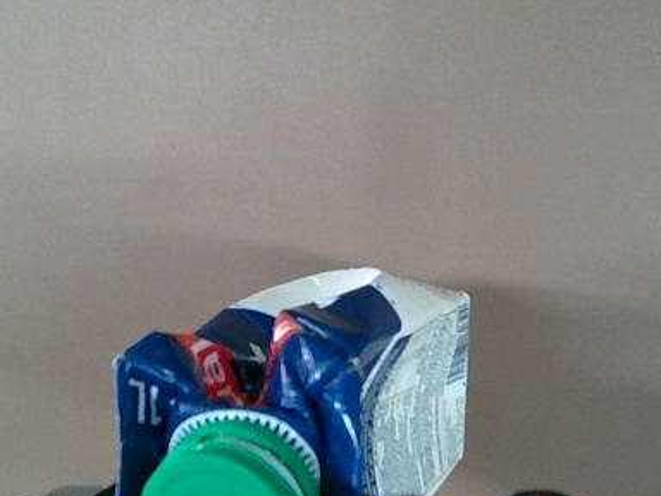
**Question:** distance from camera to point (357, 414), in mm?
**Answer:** About 118 mm from the camera.

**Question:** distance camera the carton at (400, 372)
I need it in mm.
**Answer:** It's about 159 mm away.

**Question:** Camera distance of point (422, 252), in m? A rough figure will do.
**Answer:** About 0.32 m.

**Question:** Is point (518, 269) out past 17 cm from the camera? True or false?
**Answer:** true

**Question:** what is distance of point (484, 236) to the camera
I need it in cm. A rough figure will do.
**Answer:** Approximately 31 cm.

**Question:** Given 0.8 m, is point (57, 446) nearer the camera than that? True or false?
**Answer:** true

